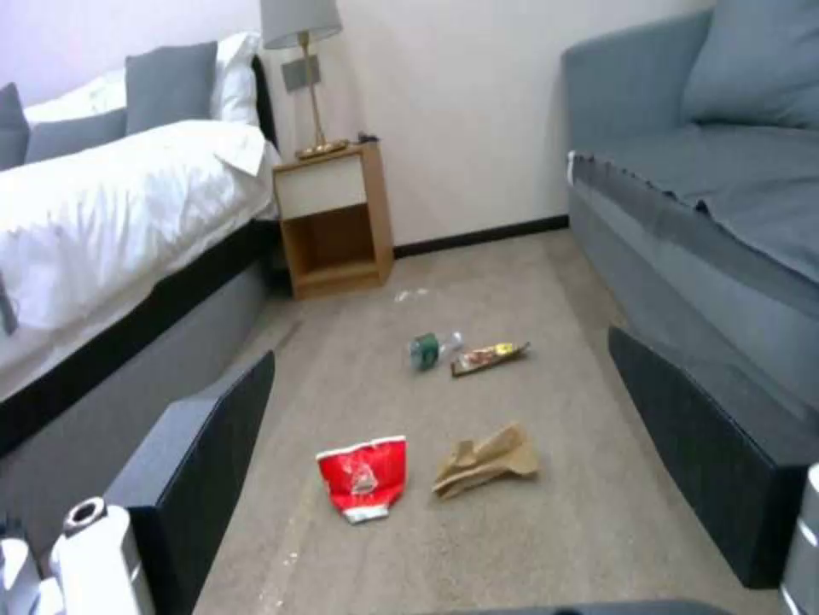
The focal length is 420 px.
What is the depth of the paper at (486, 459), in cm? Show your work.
Physical size ≈ 17.1 cm
Edge pixels: (438, 472), (532, 447)
Size in the image = √((532 - 438)² + (472 - 447)²) = 97 px
Distance = focal length × physical size / size in the image = 420 × 17.1 / 97 = 74.0 cm
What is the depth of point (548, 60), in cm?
176.7
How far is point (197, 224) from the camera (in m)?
1.254
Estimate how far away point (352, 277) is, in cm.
179.5
